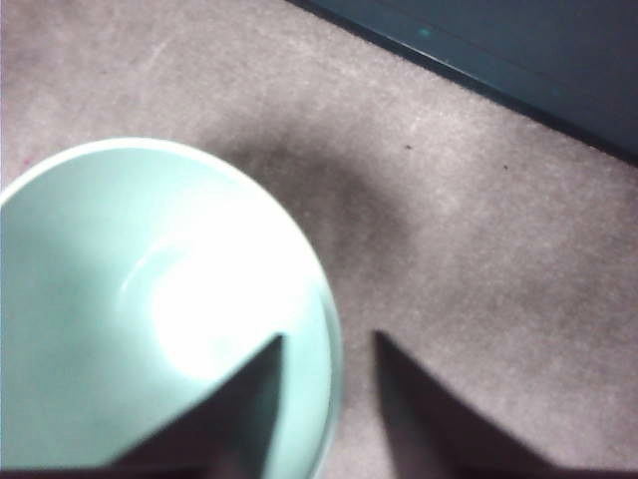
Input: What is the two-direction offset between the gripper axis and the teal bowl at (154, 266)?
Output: 6.6 centimeters to the left and 0.0 centimeters up in the gripper's frame.
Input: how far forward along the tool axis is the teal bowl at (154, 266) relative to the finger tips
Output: About 5.1 centimeters.
